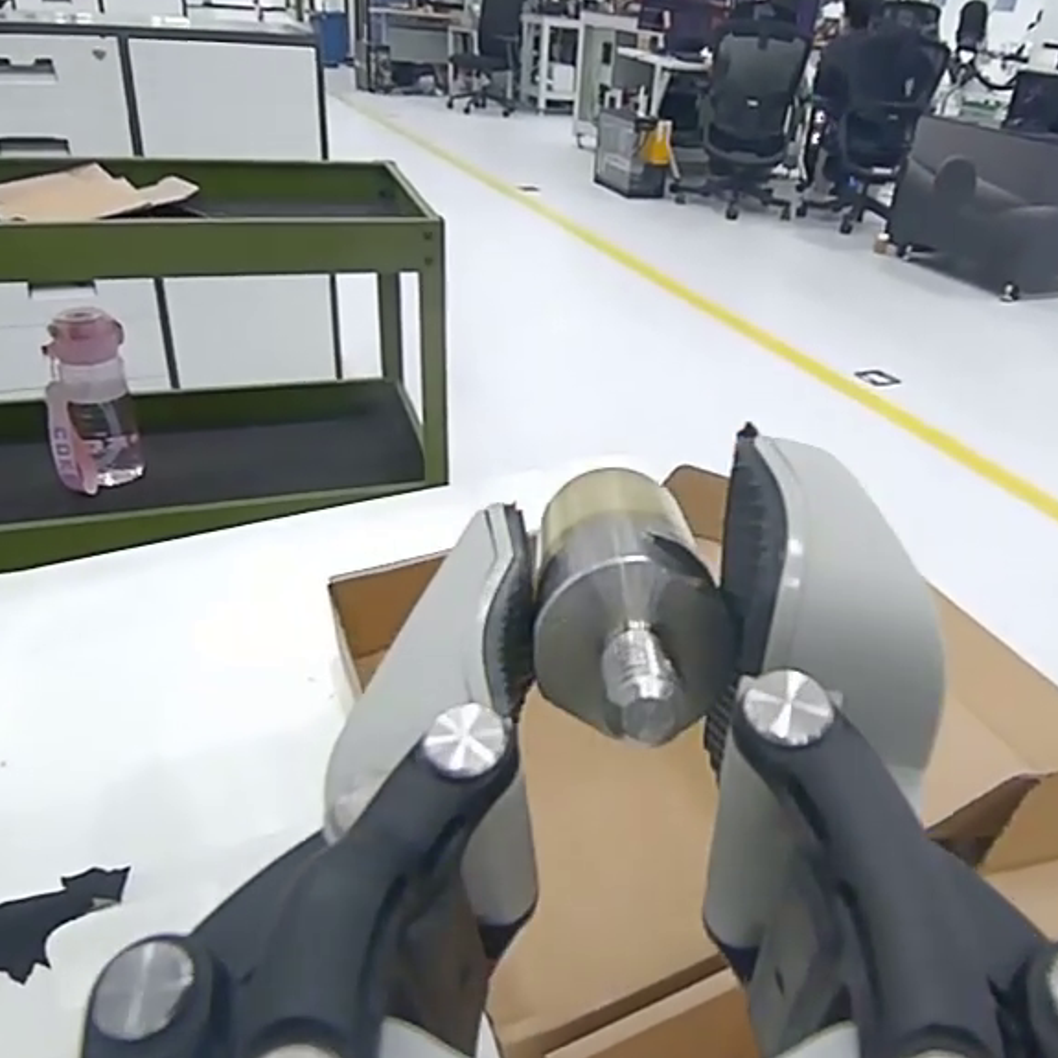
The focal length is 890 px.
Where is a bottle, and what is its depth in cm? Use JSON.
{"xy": [94, 442], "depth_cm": 105.2}
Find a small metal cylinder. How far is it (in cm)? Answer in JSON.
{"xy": [626, 617], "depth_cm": 11.2}
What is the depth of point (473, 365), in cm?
246.8
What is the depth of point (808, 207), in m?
4.55
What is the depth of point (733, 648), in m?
0.12
